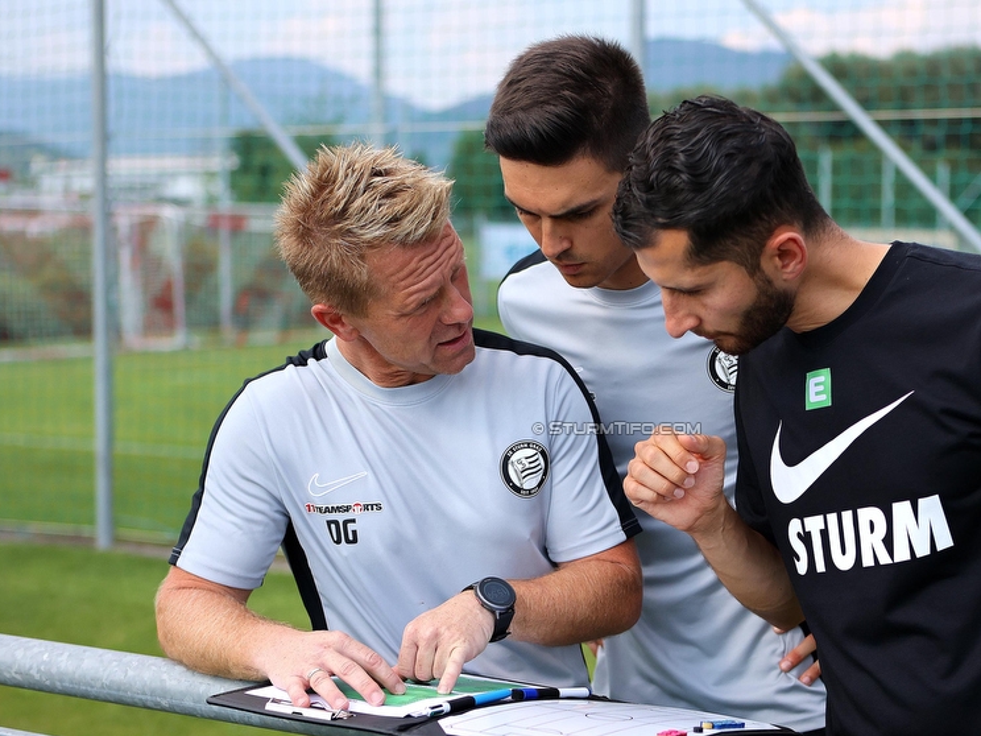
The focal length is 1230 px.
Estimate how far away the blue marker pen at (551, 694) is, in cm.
154.2
